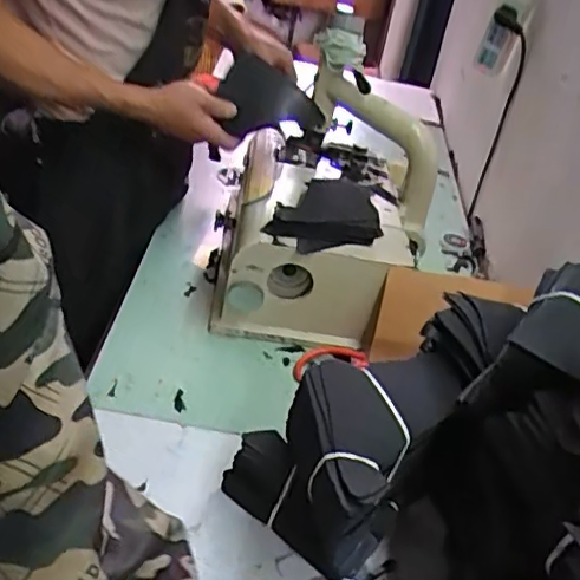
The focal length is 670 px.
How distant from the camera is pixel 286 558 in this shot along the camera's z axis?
63.2 cm

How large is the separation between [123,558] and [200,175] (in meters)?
0.760

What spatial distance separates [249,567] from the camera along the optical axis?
625 mm

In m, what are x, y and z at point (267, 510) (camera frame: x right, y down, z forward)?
(-0.021, 0.211, 0.641)

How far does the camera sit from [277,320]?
2.824 ft

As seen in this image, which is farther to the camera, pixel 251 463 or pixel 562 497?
pixel 251 463

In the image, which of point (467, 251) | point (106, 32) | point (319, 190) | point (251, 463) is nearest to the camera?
point (251, 463)

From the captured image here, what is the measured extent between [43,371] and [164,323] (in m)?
0.459

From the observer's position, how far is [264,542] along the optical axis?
0.641 metres

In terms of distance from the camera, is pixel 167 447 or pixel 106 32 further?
pixel 106 32

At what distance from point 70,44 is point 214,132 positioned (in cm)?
19.1

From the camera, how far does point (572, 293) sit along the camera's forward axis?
0.535 metres

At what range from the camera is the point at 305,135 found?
92.8 cm

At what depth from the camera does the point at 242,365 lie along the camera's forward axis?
0.813m

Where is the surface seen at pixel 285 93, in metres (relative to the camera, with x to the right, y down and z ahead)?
(-0.006, -0.261, 0.902)

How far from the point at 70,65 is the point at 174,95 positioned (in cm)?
12.2

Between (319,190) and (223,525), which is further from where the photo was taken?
(319,190)

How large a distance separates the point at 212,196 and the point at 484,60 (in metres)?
0.490

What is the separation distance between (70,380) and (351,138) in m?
0.650

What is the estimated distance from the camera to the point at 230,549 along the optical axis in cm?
63.5

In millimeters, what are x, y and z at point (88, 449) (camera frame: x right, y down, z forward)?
(-126, 99, 418)

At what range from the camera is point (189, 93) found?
810mm

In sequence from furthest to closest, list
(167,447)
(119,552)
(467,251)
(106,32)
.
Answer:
1. (467,251)
2. (106,32)
3. (167,447)
4. (119,552)
